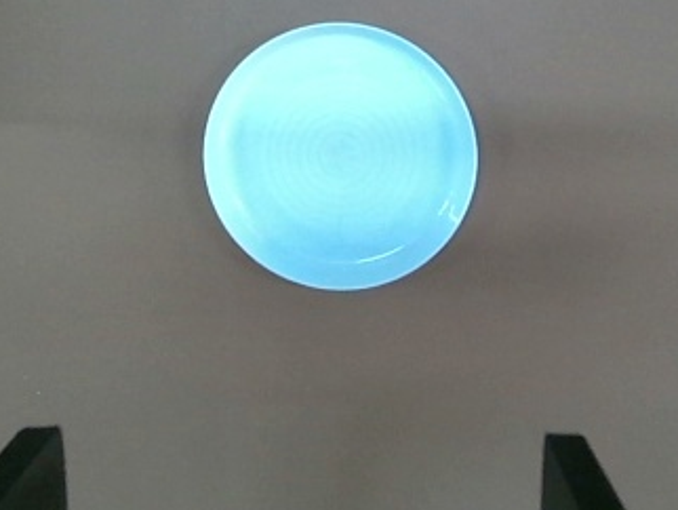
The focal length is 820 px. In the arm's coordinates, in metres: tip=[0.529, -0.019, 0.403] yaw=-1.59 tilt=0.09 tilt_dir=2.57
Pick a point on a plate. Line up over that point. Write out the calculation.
Plate: pixel (340, 154)
Where the gripper would land: (371, 131)
Gap right in the image ≈ -0.022 m
Gap up in the image ≈ -0.016 m
Image right, in the arm's axes = (cos(yaw), sin(yaw)) = (cos(-1.59), sin(-1.59)) = (-0.019, -1.000)
Image up, in the arm's axes = (-sin(yaw), cos(yaw)) = (1.000, -0.019)
Move = gap right · image right + gap up · image up = -0.022 · (-0.019, -1.000) + (-0.016) · (1.000, -0.019) = (-0.016, 0.022) m
New position = tip + move = (0.529, -0.019) + (-0.016, 0.022) = (0.513, 0.003) m
Distance to move = √((-0.016)² + 0.022²) = 0.027 m
Lined up already (within 0.02 m)? 0.027 ≥ 0.02, so no
